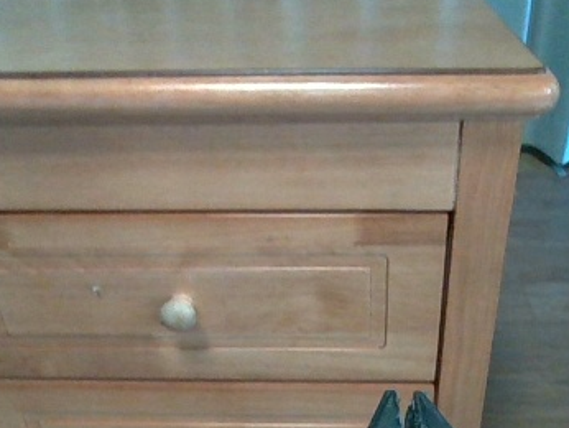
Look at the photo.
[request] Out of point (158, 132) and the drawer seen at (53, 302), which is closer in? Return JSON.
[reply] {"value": "point (158, 132)"}
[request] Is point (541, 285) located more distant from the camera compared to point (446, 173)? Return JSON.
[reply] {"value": true}
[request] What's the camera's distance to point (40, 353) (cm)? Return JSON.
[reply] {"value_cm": 50.4}
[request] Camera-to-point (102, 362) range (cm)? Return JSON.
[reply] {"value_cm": 50.3}
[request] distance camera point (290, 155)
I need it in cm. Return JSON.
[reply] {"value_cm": 40.5}
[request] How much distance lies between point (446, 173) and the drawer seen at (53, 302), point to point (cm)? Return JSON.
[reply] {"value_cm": 29.0}
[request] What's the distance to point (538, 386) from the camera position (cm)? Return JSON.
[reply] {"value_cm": 80.8}
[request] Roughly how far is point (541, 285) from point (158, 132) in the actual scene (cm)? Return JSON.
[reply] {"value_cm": 77.9}
